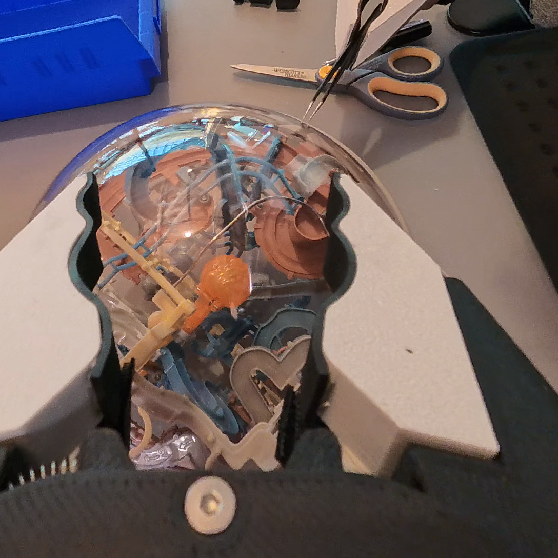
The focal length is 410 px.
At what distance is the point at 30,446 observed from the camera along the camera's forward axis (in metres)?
0.060

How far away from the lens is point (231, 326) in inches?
6.64

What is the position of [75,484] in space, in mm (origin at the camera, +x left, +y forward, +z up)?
(26, 52, -25)

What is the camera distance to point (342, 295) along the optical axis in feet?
0.292

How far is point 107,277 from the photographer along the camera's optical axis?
16.3 centimetres

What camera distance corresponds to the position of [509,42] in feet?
1.244

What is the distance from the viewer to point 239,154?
181 mm

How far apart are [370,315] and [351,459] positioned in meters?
0.025

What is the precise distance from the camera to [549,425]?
73 mm

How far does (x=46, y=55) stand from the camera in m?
0.310

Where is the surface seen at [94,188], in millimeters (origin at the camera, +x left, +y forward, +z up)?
(56, 114, 28)

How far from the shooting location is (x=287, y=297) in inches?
6.86

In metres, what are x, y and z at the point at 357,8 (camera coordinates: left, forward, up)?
(-0.047, 0.245, 0.169)
